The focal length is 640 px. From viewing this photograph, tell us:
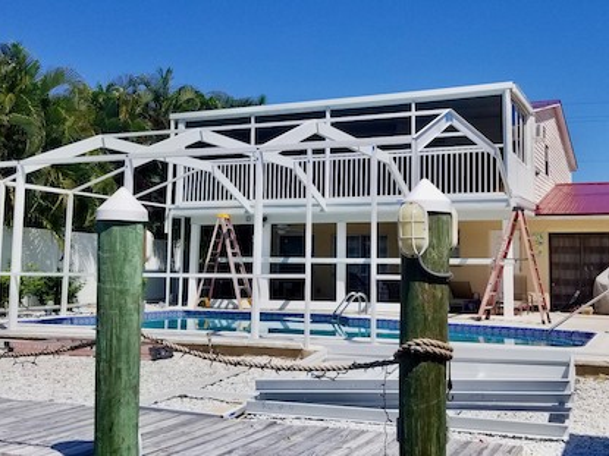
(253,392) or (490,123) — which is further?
(490,123)

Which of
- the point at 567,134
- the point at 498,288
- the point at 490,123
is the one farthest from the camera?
the point at 567,134

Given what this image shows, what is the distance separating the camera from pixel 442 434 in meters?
2.53

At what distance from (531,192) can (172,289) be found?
1029 centimetres

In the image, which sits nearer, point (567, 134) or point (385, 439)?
point (385, 439)

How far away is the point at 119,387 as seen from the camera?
133 inches

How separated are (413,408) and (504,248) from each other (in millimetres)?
10346

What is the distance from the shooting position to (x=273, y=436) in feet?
14.1

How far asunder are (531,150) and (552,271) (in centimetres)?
310

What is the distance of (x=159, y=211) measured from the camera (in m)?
20.4

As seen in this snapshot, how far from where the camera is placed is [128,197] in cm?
353

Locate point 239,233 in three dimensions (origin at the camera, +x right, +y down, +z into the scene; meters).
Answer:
(-1.89, 0.17, 19.10)

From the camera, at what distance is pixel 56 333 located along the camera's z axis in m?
10.00

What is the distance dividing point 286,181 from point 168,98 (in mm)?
8902

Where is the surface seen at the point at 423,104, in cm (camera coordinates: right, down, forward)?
(290, -301, 1541)

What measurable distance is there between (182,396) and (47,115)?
1147 cm

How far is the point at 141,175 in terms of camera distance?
20935mm

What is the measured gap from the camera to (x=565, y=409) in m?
5.42

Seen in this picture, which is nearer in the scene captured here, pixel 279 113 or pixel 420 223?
pixel 420 223

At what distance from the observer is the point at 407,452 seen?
251 centimetres

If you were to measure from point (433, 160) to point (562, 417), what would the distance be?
9494 millimetres

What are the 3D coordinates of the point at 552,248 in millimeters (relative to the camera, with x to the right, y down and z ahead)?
(6168, 510, 15482)

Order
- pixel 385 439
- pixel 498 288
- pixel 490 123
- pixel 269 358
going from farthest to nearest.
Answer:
pixel 490 123
pixel 498 288
pixel 269 358
pixel 385 439
